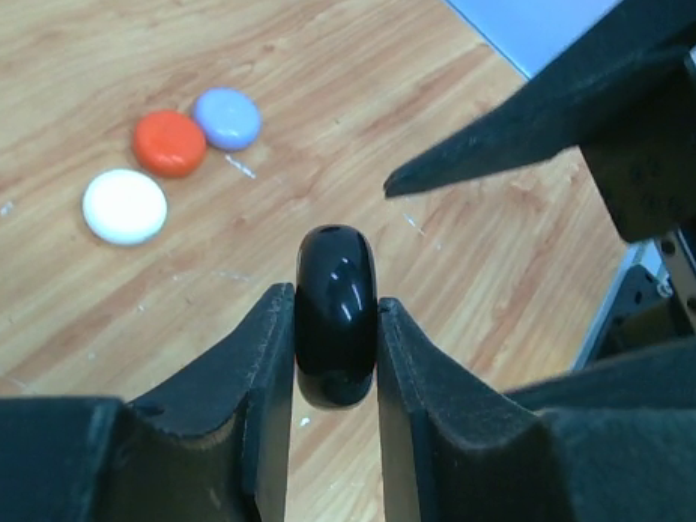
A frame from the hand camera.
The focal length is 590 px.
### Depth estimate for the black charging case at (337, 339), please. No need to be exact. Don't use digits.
five inches

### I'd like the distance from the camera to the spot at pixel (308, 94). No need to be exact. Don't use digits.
nineteen inches

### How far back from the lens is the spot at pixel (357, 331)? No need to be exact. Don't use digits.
five inches

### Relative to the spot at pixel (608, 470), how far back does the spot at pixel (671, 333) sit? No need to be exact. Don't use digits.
seventeen inches

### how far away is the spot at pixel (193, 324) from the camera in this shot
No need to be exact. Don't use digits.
fourteen inches

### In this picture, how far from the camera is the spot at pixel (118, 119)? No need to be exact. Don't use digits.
sixteen inches

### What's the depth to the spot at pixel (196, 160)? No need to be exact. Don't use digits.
fifteen inches

